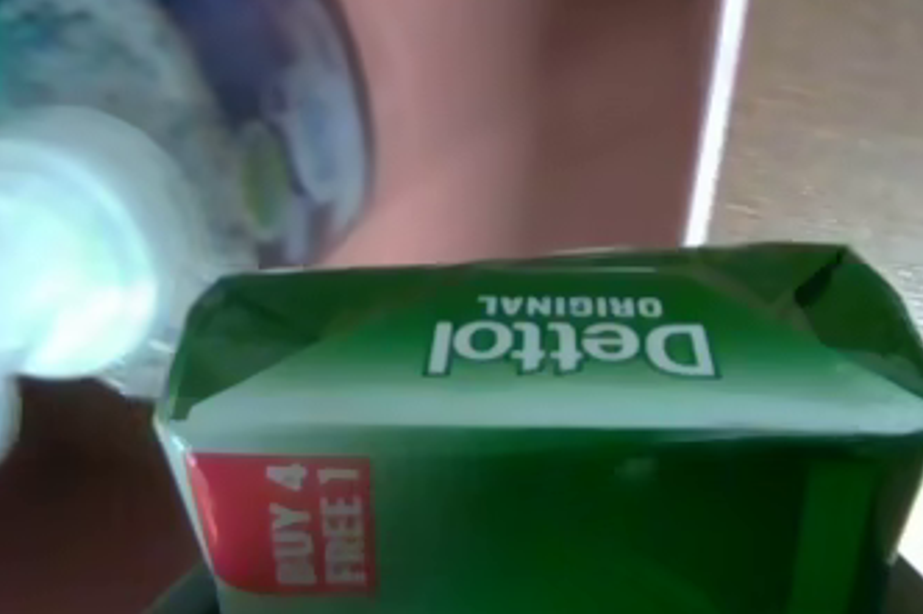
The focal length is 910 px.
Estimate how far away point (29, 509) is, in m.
0.27
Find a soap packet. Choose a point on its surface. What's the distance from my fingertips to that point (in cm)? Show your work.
Where the fingertips would meet: at (515, 559), depth ≈ 9.5 cm
Soap packet: at (546, 470), depth ≈ 6.2 cm
Ahead = object depth − fingertip depth = 6.2 − 9.5 = -3.3 cm
Right of the fingertips ≈ 0.2 cm
Down from the fingertips ≈ -1.8 cm
Straight-line distance = √(ahead² + right² + down²) = √((-3.3)² + 0.2² + (-1.8)²) = 3.8 cm
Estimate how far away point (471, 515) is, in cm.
6.4
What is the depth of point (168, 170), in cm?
14.7
